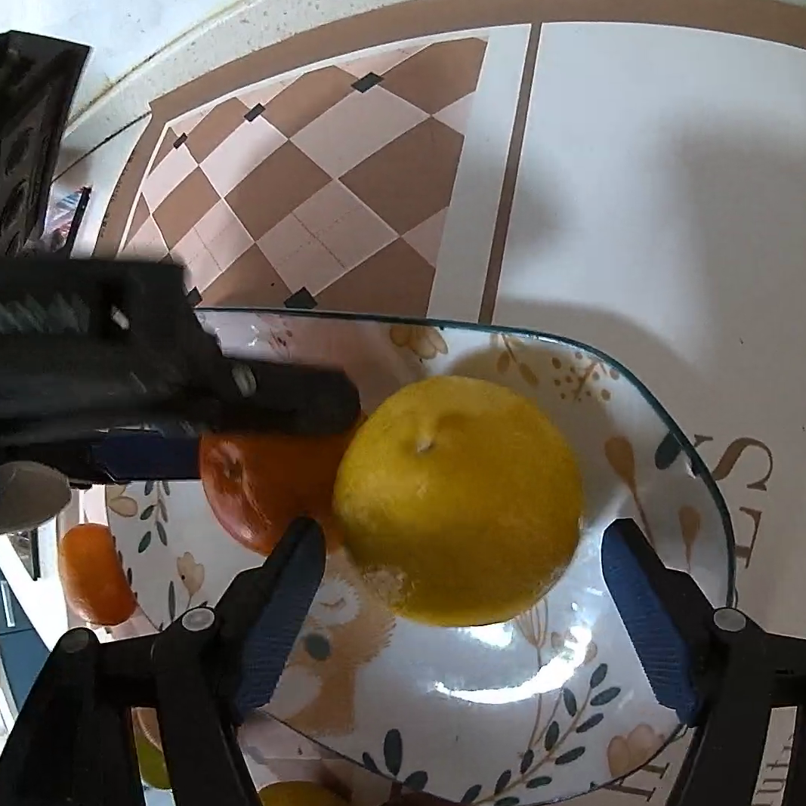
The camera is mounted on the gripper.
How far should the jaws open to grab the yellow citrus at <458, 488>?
5.7 cm
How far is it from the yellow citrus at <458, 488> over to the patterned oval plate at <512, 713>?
9.8 cm
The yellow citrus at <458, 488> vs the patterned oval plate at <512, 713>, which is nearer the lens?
the yellow citrus
